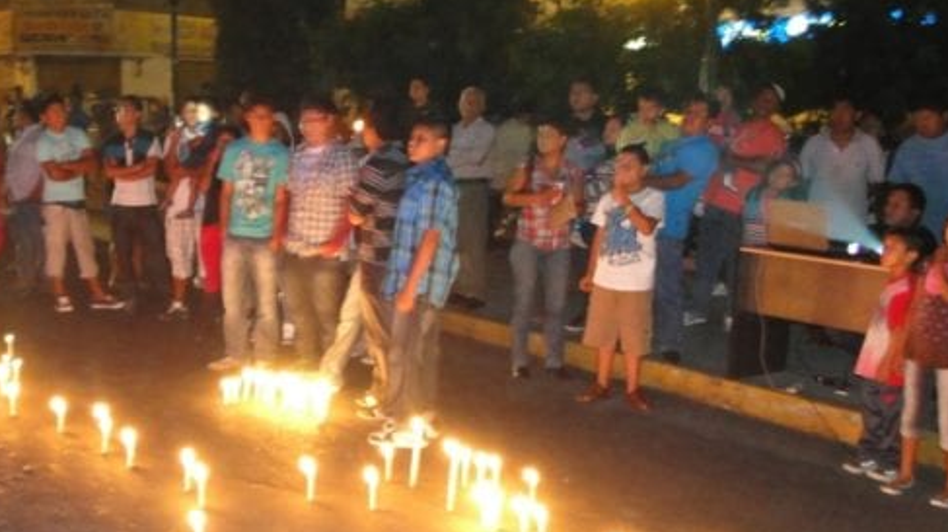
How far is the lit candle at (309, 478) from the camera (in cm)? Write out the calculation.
Endpoints: (303, 455), (313, 501)
True span ≈ 25.1 cm
Apparent span = √((313 − 303)² + (501 − 455)²) = 47 px
Focal length ≈ 1290 px
Depth = focal length × true span ÷ apparent span = 1290 × 25.1 ÷ 47 = 688.9 cm
